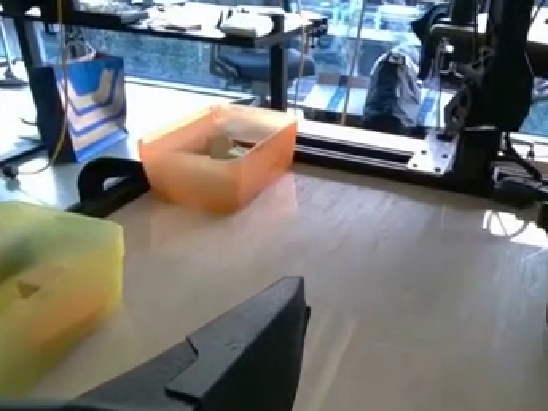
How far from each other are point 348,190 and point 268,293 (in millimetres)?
554

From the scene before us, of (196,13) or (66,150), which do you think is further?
(66,150)

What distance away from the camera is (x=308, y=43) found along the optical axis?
7.790 ft

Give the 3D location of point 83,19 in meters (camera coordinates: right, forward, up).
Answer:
(-0.732, 2.198, 0.730)

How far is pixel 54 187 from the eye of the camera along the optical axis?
8.569 ft

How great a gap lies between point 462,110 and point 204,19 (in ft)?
6.031

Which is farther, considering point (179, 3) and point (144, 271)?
point (179, 3)

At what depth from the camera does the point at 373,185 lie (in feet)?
2.145

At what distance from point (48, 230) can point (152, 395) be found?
0.442 meters

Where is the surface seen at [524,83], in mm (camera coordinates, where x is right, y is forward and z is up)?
(289, 558, 142)

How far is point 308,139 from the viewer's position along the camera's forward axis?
76.4 cm

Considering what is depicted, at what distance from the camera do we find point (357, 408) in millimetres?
345

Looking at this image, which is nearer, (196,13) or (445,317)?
(445,317)

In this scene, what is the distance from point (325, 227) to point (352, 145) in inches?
8.46

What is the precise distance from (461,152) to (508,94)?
9.3 cm

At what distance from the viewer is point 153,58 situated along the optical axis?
3486 millimetres

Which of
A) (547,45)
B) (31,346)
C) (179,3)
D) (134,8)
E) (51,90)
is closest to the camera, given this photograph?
(31,346)

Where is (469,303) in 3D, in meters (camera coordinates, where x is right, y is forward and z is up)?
(0.174, 0.438, -0.088)

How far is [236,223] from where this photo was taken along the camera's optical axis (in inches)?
22.55

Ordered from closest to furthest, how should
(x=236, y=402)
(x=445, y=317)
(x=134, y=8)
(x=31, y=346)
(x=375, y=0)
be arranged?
(x=236, y=402) < (x=31, y=346) < (x=445, y=317) < (x=134, y=8) < (x=375, y=0)

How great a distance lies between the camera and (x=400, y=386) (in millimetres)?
359

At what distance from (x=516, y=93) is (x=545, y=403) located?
36.6cm

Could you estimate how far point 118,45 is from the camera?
340.2 cm
